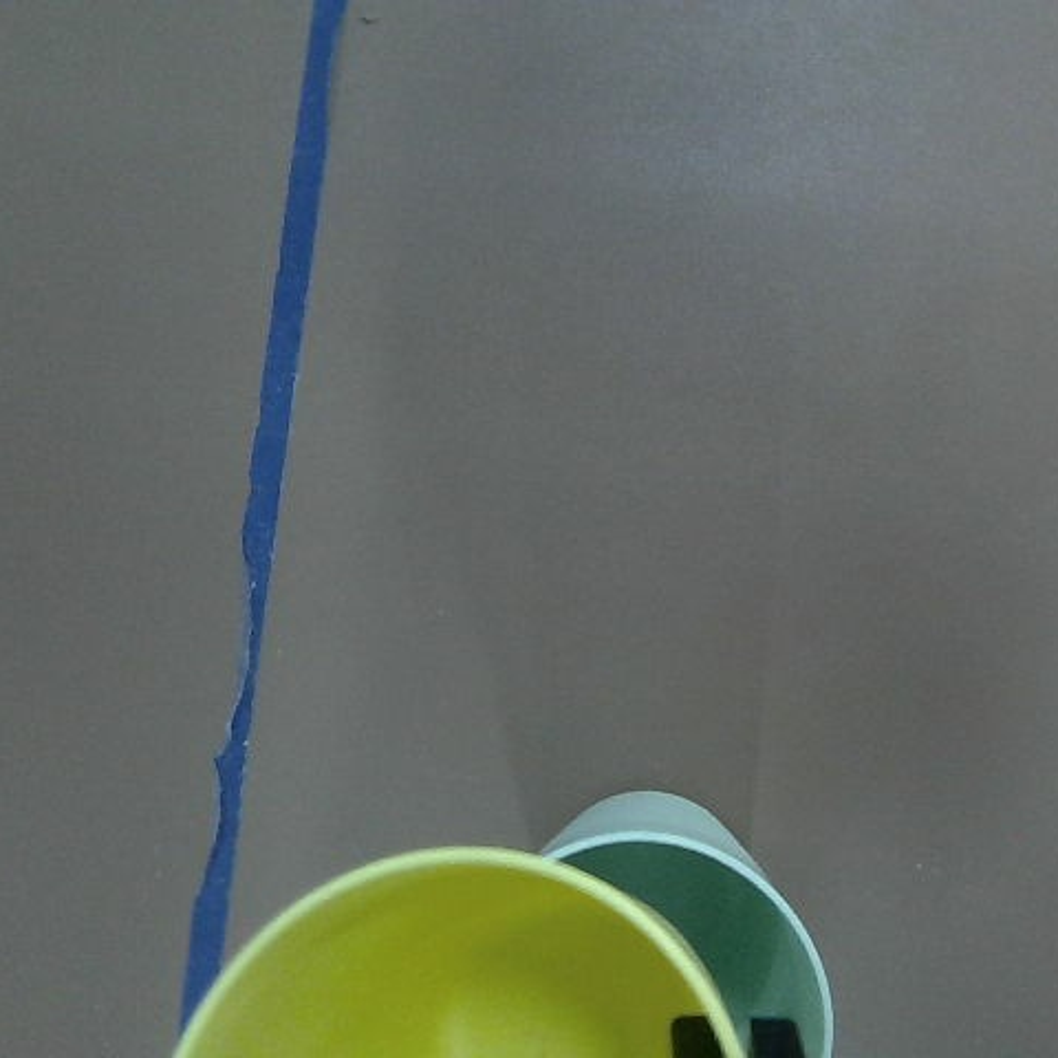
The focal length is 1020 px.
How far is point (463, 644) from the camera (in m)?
0.296
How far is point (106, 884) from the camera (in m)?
0.293
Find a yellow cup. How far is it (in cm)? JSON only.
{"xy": [439, 953], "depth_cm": 20.6}
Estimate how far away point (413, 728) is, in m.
0.295
